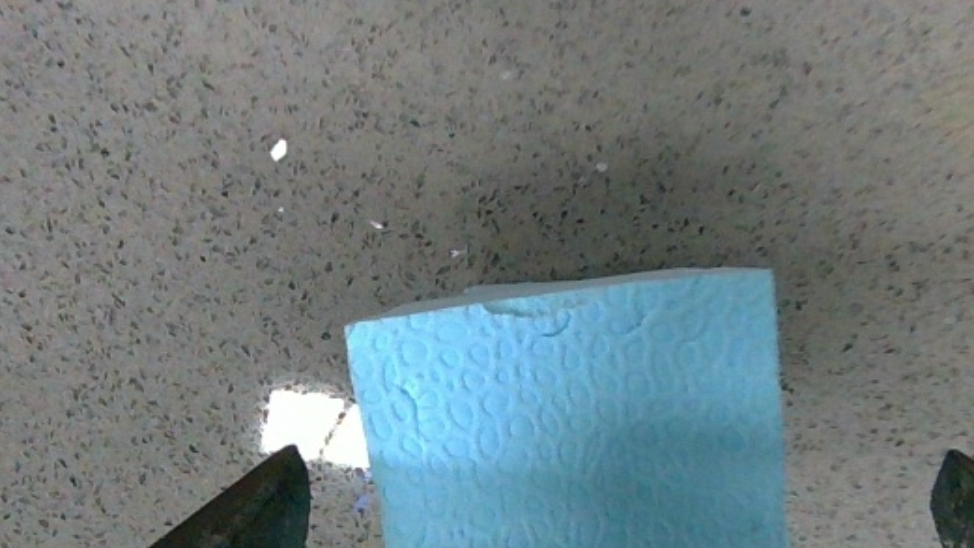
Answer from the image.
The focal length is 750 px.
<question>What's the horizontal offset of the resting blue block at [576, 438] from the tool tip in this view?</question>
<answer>0.6 cm to the left</answer>
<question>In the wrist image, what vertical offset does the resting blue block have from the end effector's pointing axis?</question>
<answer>0.5 cm up</answer>
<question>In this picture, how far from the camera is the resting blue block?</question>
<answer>roughly 10.1 cm</answer>
